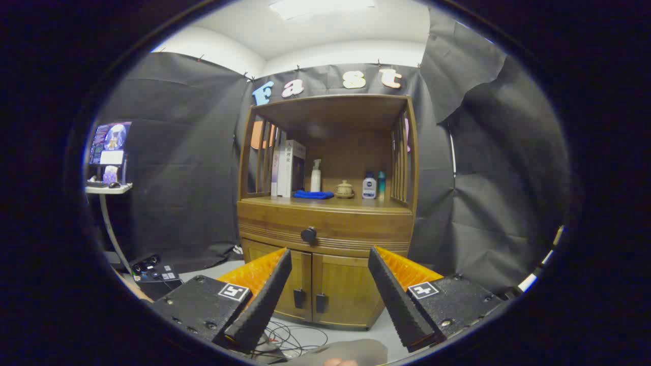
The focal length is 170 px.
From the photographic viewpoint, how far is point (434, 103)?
0.91 metres

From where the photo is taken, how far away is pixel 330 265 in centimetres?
43.6

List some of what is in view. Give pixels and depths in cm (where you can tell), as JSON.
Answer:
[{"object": "round dark knob", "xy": [308, 234], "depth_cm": 40.5}, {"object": "black box", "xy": [152, 271]}, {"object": "white spray bottle", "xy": [316, 176], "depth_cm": 76.1}, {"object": "small lidded pot", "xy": [345, 189], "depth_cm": 70.9}, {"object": "screen", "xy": [109, 147]}, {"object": "stand", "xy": [109, 190]}]

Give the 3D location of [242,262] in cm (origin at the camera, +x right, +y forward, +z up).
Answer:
(-75.5, 118.0, -72.2)

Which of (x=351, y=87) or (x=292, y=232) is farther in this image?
(x=351, y=87)

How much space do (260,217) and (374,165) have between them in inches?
21.91

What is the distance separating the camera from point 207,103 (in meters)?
0.90

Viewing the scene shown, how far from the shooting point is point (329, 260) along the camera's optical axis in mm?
436

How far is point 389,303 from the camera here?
3.13 inches

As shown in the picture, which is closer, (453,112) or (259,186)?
(259,186)

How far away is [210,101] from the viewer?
0.92 meters

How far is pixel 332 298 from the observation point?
0.44 meters

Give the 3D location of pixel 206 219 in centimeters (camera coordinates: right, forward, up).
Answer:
(-96.9, 102.8, -27.1)

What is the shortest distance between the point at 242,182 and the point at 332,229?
34.9 cm

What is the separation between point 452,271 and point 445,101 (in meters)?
1.31

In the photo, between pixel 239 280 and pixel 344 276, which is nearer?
pixel 239 280

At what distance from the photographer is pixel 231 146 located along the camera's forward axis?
121.0 centimetres

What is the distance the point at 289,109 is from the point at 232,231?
1.27 meters
